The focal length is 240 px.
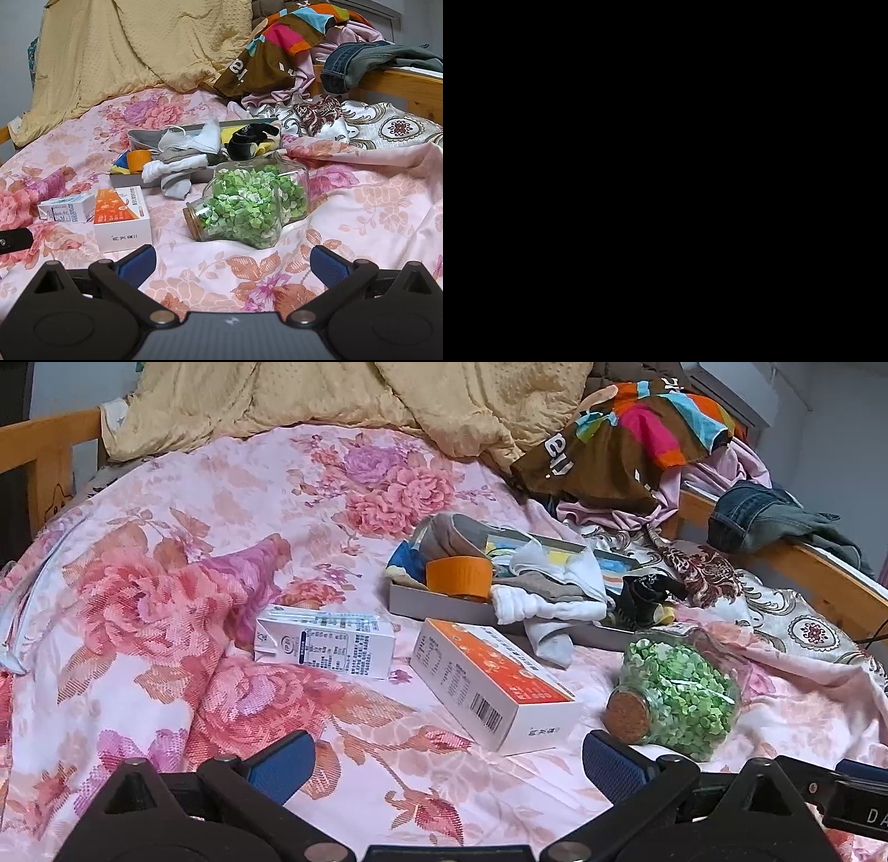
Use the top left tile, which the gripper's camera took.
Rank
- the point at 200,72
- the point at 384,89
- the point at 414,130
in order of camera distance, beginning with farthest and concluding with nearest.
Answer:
1. the point at 200,72
2. the point at 384,89
3. the point at 414,130

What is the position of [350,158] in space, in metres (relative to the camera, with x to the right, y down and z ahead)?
(0.197, -0.035, 0.332)

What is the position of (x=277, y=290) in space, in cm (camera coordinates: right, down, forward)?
(5.1, 10.1, 20.0)

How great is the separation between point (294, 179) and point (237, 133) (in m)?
0.156

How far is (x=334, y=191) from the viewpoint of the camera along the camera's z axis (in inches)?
11.87

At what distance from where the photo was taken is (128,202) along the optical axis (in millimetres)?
336

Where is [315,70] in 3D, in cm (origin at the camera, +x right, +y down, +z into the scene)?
(28.5, -33.9, 64.6)

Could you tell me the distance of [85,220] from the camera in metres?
0.361

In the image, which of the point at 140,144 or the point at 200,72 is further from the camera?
the point at 200,72

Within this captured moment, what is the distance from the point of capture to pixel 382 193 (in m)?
0.268

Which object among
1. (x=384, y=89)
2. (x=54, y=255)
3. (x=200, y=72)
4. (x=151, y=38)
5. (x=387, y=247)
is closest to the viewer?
(x=387, y=247)

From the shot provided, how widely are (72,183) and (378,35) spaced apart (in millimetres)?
1072

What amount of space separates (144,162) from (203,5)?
101.8 cm

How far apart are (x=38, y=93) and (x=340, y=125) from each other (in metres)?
1.353

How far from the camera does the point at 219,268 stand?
0.842 ft

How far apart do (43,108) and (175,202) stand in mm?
998

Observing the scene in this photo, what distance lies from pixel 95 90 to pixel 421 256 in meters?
1.110

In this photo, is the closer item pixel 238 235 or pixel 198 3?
pixel 238 235

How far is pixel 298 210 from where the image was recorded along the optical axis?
299 millimetres

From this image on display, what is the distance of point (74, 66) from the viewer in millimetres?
938

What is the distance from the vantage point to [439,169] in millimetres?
205

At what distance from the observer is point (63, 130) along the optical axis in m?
0.708

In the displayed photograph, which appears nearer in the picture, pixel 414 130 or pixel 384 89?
pixel 414 130
